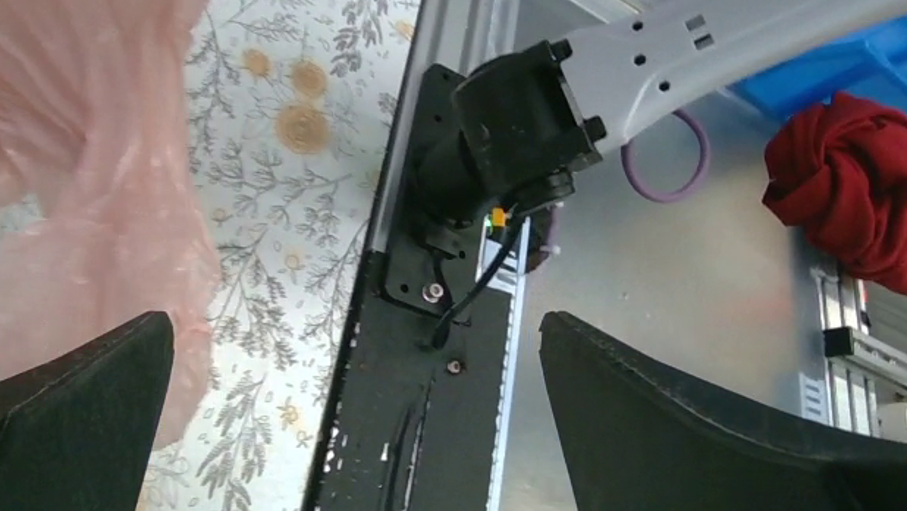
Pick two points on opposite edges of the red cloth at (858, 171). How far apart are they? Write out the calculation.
Real span ≈ 14.6 cm
Edge pixels: (829, 251), (883, 108)
Span in the image = √((883 - 829)² + (251 - 108)²) = 153 px
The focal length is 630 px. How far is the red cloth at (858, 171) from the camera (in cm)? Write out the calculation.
Distance from the camera = focal length × real span / span in the image = 630 × 14.6 / 153 = 60.1 cm
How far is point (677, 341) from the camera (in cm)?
54.4
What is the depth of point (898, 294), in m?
0.668
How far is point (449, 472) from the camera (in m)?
0.411
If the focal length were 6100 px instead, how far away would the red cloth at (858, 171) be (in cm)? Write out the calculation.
Distance from the camera = focal length × real span / span in the image = 6100 × 14.6 / 153 = 582.1 cm
